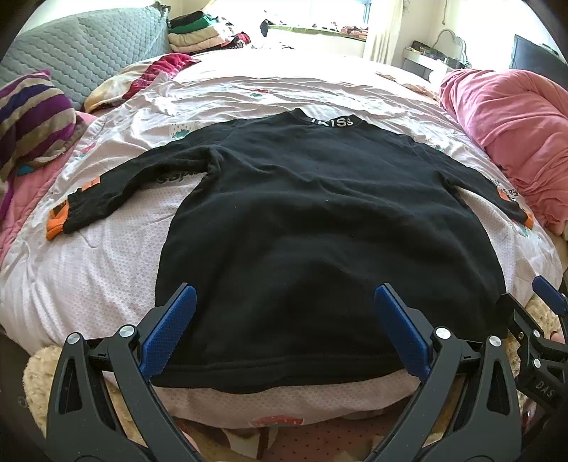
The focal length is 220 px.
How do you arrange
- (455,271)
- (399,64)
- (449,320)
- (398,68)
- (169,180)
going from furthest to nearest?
(399,64) > (398,68) > (169,180) > (455,271) > (449,320)

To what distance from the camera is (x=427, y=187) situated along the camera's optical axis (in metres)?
0.295

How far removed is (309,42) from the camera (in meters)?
2.048

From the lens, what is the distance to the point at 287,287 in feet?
0.570

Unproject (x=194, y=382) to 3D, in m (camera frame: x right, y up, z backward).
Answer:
(-0.069, -0.120, -0.128)

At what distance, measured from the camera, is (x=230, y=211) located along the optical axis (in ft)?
0.703

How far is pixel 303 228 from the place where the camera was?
8.79 inches

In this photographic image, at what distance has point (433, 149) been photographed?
15.49 inches

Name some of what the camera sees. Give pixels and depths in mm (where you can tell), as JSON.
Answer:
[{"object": "black sweatshirt", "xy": [302, 220], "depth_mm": 227}, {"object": "striped purple pillow", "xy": [32, 117]}]

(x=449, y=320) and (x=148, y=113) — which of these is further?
(x=148, y=113)

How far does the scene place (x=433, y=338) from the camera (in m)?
0.061

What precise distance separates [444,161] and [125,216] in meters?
0.582

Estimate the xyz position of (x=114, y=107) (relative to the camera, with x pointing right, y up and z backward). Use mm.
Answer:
(-625, 441, -533)

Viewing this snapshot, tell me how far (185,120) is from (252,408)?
20.47 inches

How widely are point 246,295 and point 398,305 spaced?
0.398ft

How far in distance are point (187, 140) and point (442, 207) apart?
43.6cm

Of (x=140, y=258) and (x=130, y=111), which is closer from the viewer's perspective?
(x=140, y=258)

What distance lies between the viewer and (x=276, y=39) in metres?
1.970
